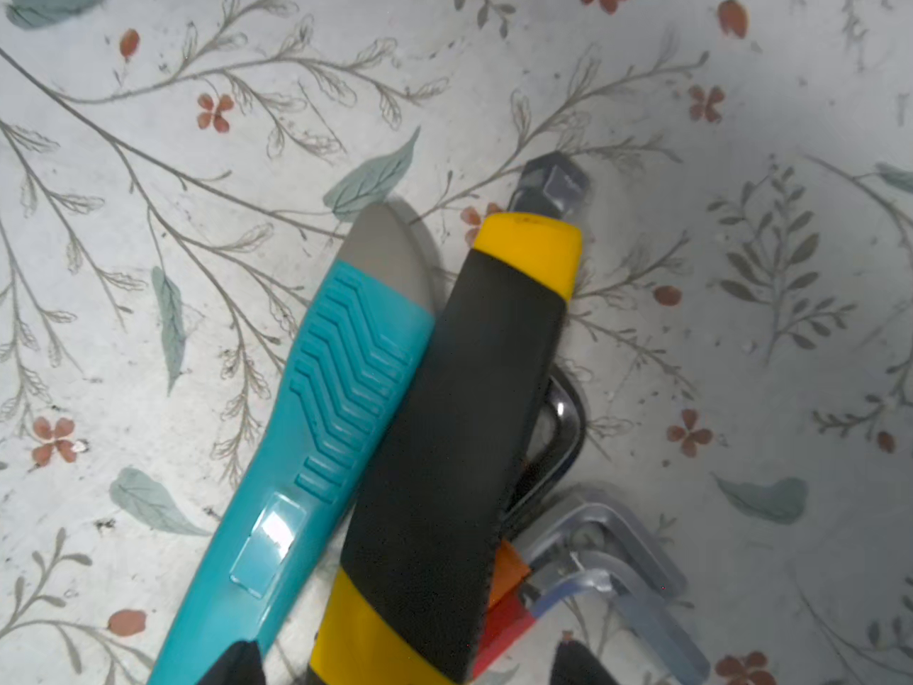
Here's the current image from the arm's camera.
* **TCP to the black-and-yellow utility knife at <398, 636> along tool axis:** 0.6 inches
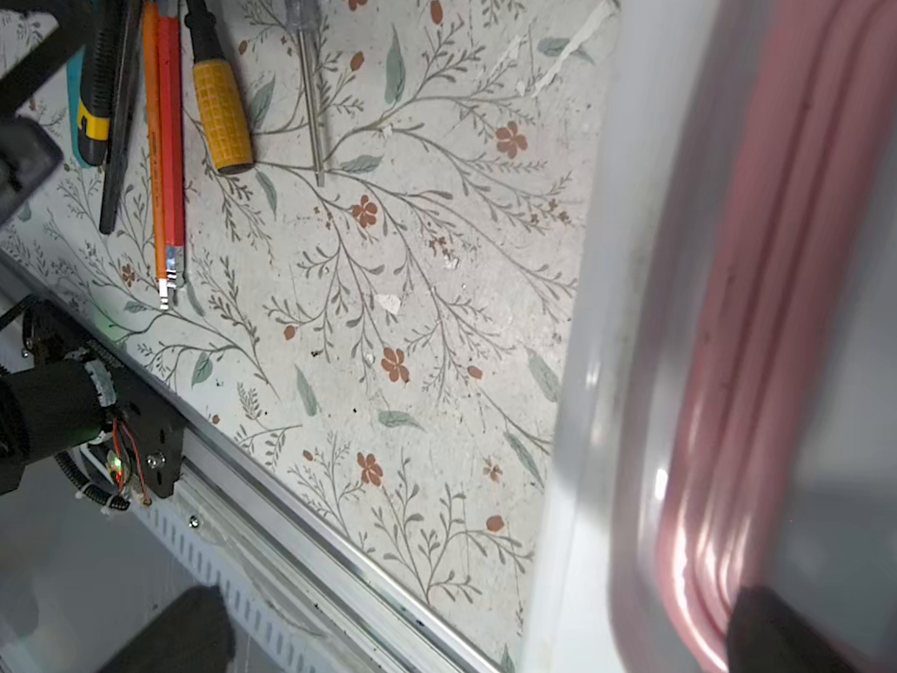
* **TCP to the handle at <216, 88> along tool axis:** 10.3 inches
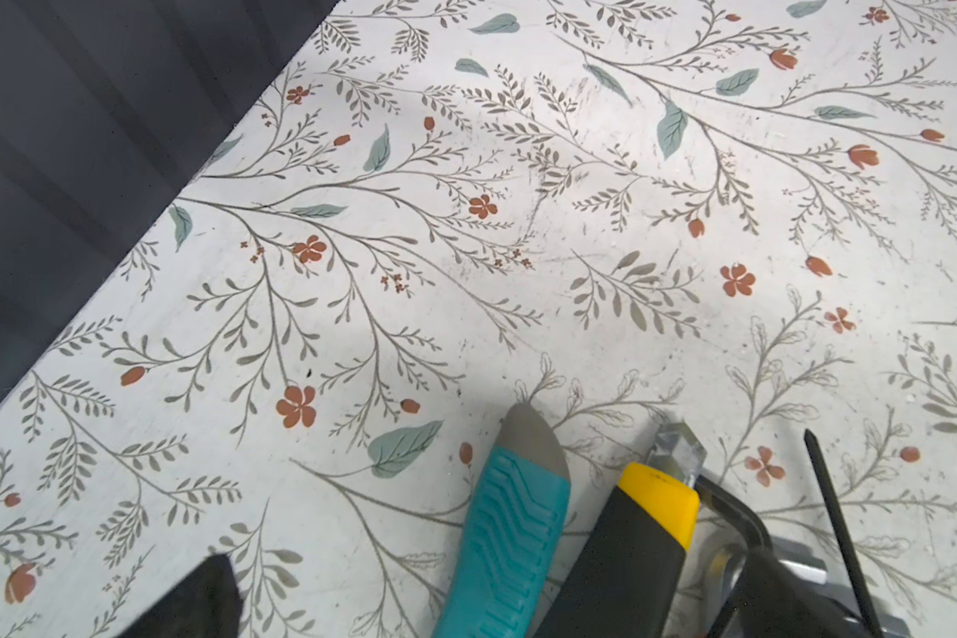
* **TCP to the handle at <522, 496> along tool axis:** 3.0 inches
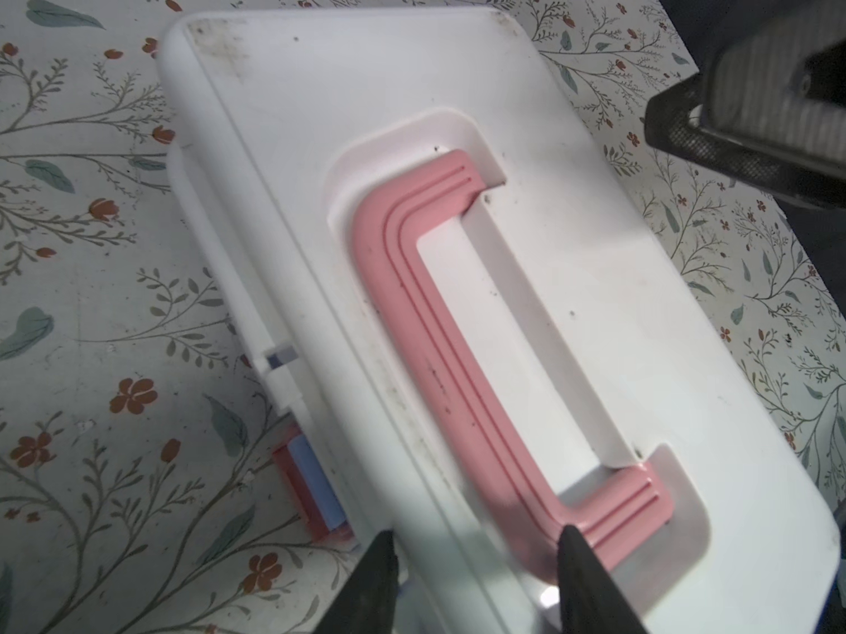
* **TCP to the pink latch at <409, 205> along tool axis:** 2.2 inches
